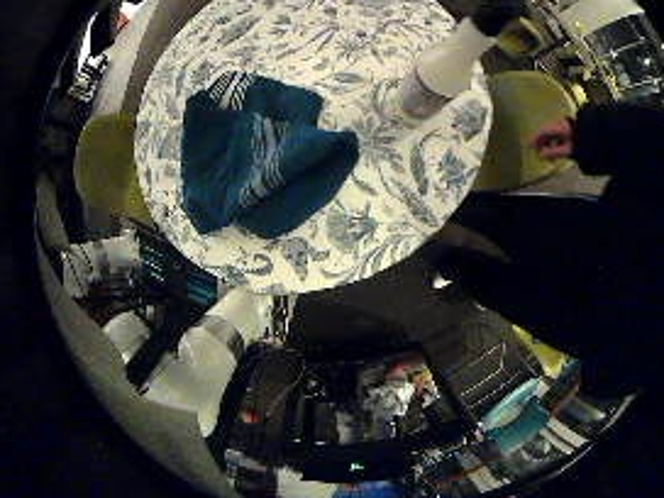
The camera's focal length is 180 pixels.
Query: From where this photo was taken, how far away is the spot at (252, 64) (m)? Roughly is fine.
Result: 0.25 m
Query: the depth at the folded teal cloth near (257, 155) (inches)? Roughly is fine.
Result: 10 in
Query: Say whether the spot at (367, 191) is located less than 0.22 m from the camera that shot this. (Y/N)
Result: N
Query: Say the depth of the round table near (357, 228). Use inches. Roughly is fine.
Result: 13 in
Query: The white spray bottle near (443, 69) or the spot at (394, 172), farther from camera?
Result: the spot at (394, 172)
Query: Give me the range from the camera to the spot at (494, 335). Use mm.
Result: 1401 mm
